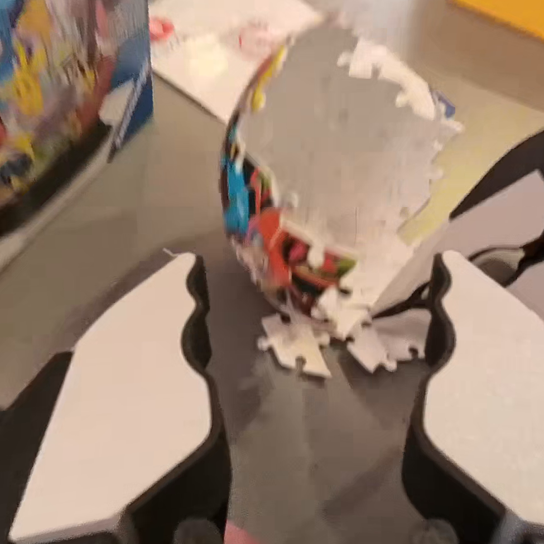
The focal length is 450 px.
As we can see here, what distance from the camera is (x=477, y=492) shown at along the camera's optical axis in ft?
0.20

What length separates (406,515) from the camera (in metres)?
0.19

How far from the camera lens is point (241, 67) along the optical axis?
0.31 metres

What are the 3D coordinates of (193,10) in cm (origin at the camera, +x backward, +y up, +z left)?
(-32.5, 17.9, 5.0)

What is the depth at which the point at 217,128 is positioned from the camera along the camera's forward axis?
278 mm

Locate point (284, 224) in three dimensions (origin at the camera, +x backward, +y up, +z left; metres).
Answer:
(-0.148, 0.015, -0.006)

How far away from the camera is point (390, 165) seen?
20.3 cm

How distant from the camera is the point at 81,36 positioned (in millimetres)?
189

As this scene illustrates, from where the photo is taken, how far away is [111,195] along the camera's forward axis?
0.793 feet

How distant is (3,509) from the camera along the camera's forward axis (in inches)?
2.55

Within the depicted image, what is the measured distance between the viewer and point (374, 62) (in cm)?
16.5

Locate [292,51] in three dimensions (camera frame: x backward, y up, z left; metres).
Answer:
(-0.153, 0.073, -0.008)
